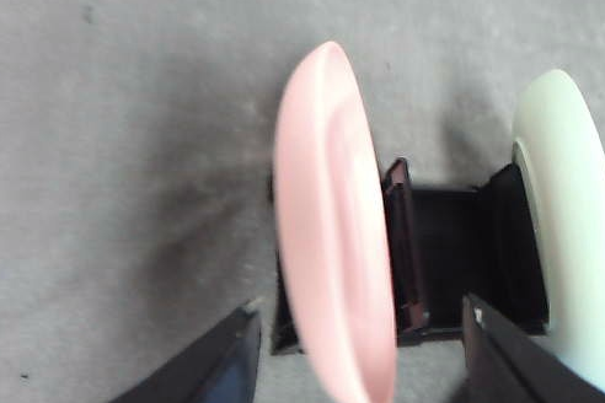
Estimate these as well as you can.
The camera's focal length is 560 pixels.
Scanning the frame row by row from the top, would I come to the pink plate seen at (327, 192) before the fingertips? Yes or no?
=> yes
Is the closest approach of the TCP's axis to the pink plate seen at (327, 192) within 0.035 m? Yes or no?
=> yes
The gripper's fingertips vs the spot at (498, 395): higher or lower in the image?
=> higher
